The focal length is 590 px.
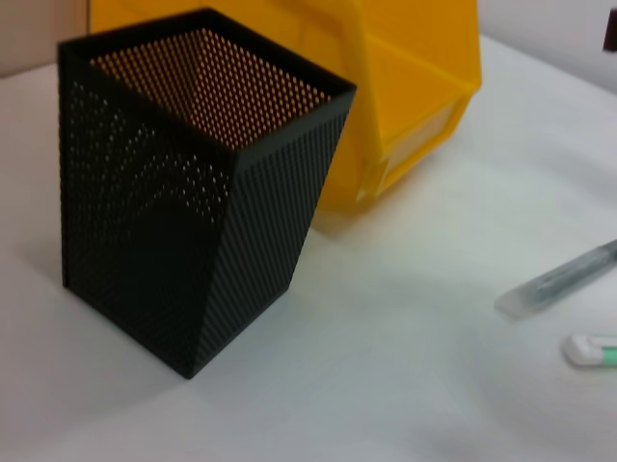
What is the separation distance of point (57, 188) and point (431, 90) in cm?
23.0

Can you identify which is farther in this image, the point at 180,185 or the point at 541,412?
the point at 541,412

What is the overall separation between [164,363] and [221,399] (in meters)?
0.027

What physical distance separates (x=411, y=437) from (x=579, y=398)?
91 millimetres

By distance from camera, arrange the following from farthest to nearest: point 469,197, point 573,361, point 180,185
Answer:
point 469,197 > point 573,361 > point 180,185

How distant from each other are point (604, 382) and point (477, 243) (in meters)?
0.099

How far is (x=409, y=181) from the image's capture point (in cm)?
37.6

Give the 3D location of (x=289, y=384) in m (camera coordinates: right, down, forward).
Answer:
(-0.005, 0.061, 0.238)

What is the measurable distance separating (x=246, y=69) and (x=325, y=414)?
0.140 metres

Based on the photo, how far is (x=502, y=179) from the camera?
40.5 centimetres

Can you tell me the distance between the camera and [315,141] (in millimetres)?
206

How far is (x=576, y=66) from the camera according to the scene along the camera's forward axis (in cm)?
62.3

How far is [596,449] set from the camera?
249mm

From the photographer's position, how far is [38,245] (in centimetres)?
26.2

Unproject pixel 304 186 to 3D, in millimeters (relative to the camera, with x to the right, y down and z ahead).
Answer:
(1, -18, 219)

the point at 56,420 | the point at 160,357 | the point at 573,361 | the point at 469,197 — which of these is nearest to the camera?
the point at 56,420

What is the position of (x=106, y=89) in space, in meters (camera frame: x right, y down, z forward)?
(-0.059, -0.044, 0.179)

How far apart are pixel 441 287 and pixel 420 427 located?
0.287 feet

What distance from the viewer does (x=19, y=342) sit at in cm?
22.4

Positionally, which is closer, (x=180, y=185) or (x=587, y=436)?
(x=180, y=185)

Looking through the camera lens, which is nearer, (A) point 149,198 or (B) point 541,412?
(A) point 149,198

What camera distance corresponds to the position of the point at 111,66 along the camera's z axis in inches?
8.06

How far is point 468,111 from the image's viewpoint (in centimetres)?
47.9
